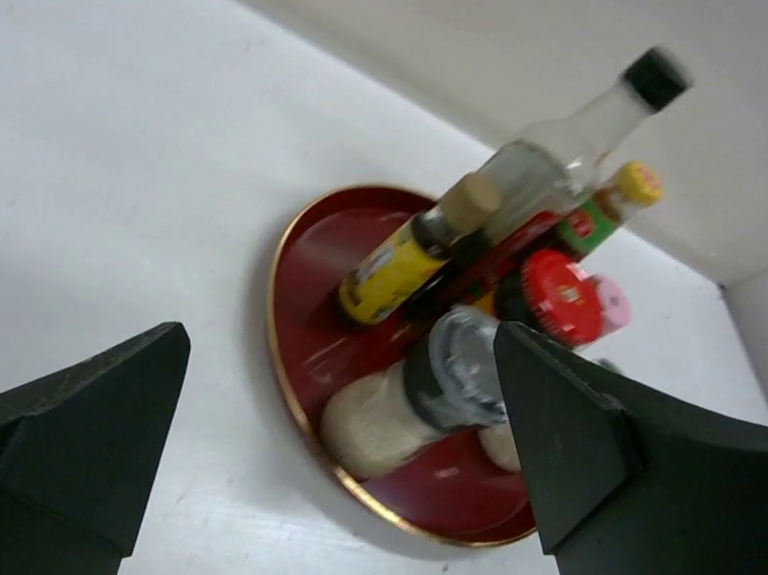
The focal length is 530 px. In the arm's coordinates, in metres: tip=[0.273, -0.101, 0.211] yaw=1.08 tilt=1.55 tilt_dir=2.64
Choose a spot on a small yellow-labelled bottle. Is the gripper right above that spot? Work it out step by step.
Small yellow-labelled bottle: at (417, 249)
Going straight down, the gripper lands at: (161, 497)
Error right in the image: about 0.100 m
Error up in the image: about 0.137 m
Image right, in the arm's axes = (cos(yaw), sin(yaw)) = (cos(1.08), sin(1.08)) = (0.471, 0.882)
Image up, in the arm's axes = (-sin(yaw), cos(yaw)) = (-0.882, 0.471)
Move = error right * image right + error up * image up = 0.100 * (0.471, 0.882) + 0.137 * (-0.882, 0.471) = (-0.074, 0.153) m
Target = tip + move = (0.273, -0.101) + (-0.074, 0.153) = (0.199, 0.052) m
Length of the move = sqrt((-0.074)^2 + 0.153^2) = 0.170 m
Lined up (within 0.02 m)? 0.170 >= 0.02, so no
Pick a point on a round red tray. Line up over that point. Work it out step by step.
Round red tray: at (451, 497)
Going straight down, the gripper lands at: (161, 497)
Error right in the image: about 0.197 m
Error up in the image: about 0.026 m
Image right, in the arm's axes = (cos(yaw), sin(yaw)) = (cos(1.08), sin(1.08)) = (0.471, 0.882)
Image up, in the arm's axes = (-sin(yaw), cos(yaw)) = (-0.882, 0.471)
Move = error right * image right + error up * image up = 0.197 * (0.471, 0.882) + 0.026 * (-0.882, 0.471) = (0.070, 0.186) m
Target = tip + move = (0.273, -0.101) + (0.070, 0.186) = (0.343, 0.085) m
Length of the move = sqrt(0.070^2 + 0.186^2) = 0.199 m
Lined up to begin with (within 0.02 m)? 0.199 >= 0.02, so no
